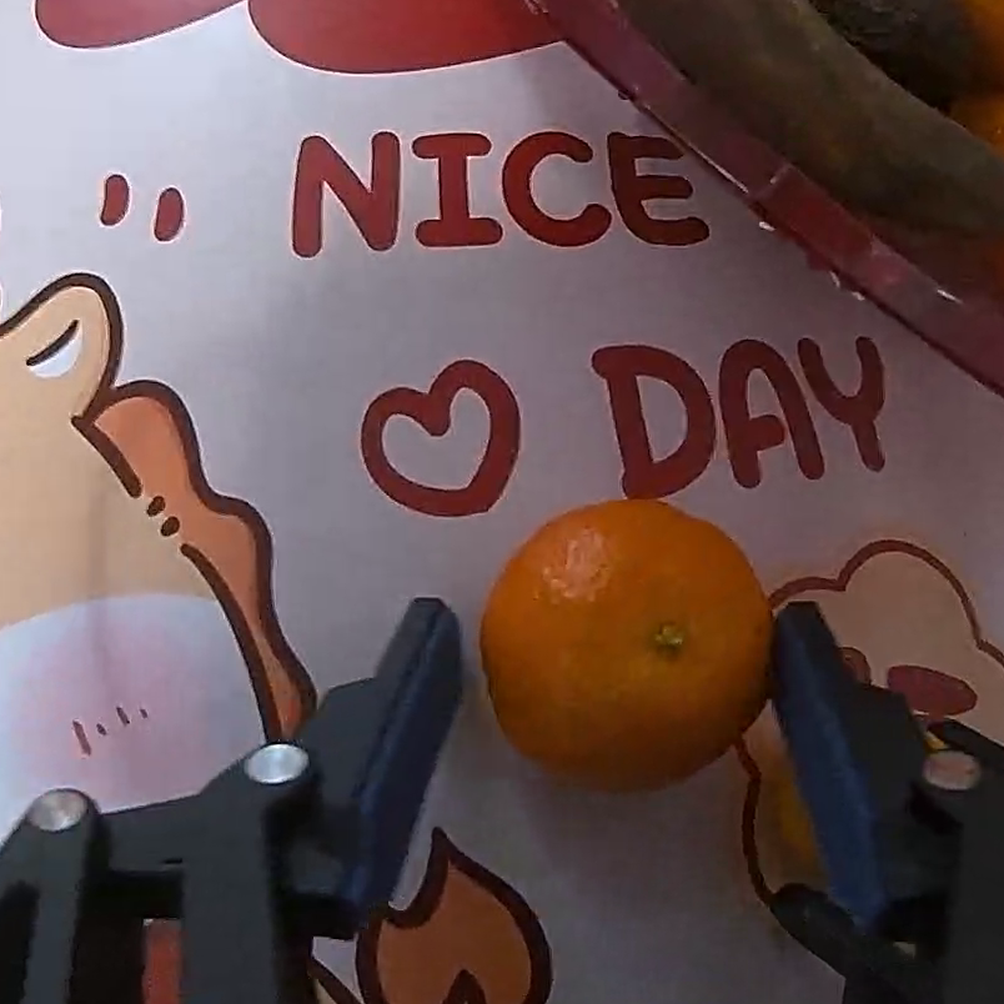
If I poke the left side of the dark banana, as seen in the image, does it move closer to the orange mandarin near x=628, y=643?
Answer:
No.
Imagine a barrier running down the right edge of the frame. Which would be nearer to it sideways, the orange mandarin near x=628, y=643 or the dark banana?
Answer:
The dark banana.
